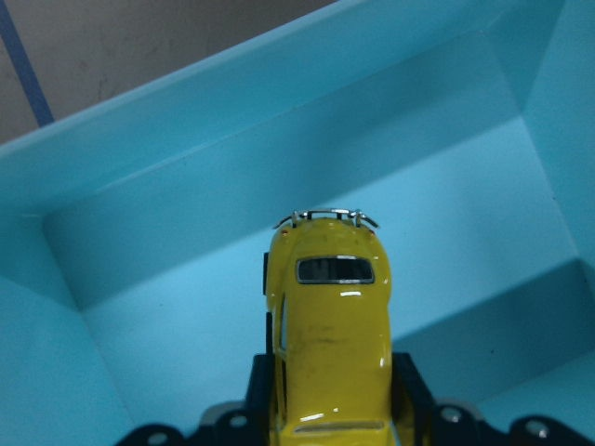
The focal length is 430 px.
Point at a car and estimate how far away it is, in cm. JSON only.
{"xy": [327, 269], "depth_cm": 14.4}
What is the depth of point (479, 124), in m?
0.28
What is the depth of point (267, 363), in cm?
14.1
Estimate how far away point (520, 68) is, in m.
0.26
